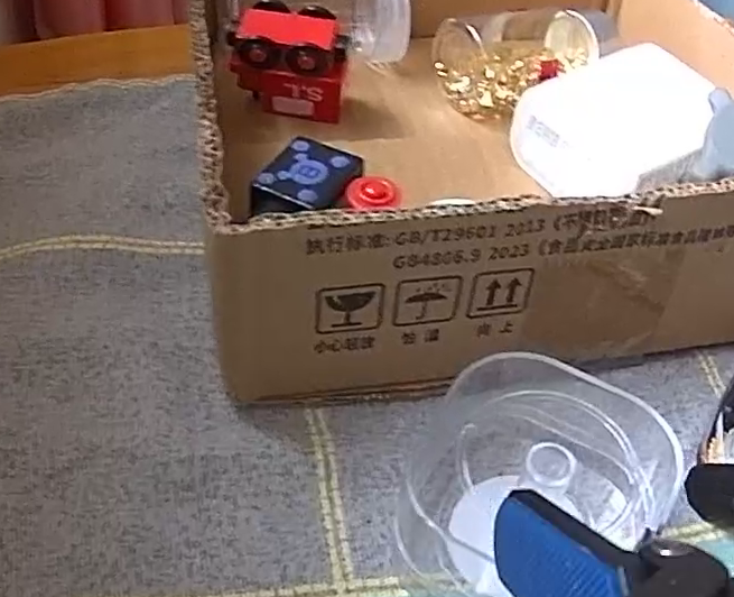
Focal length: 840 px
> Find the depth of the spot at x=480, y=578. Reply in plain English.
In this image, the depth of the spot at x=480, y=578 is roughly 224 mm.
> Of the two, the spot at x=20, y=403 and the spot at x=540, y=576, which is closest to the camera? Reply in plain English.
The spot at x=20, y=403 and the spot at x=540, y=576 differ in depth, and the closer of them is the spot at x=540, y=576.
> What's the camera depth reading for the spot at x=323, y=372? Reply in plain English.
Relative to the camera, the spot at x=323, y=372 sits at a depth of 271 mm.
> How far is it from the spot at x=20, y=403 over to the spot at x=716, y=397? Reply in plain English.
The estimated distance from the spot at x=716, y=397 to the spot at x=20, y=403 is 255 mm.
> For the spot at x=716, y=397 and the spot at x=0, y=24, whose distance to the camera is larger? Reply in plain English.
Depth comparison of the spot at x=716, y=397 and the spot at x=0, y=24: the farther is the spot at x=0, y=24.
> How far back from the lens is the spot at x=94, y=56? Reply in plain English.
The spot at x=94, y=56 lies at roughly 458 mm from the camera.
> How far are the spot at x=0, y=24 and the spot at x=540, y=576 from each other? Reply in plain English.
The spot at x=0, y=24 and the spot at x=540, y=576 sit about 701 mm from each other.
